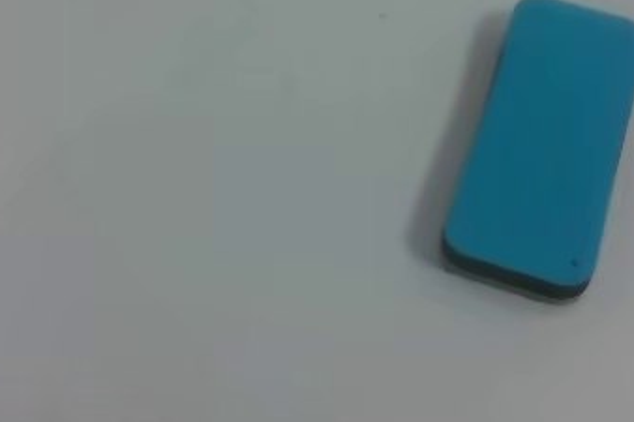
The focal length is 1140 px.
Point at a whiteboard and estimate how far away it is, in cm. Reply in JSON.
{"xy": [166, 2], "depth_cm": 43.4}
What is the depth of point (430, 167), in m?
0.408
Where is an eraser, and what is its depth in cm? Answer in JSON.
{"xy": [524, 227], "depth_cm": 38.3}
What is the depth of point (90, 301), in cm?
38.0
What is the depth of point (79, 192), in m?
0.398
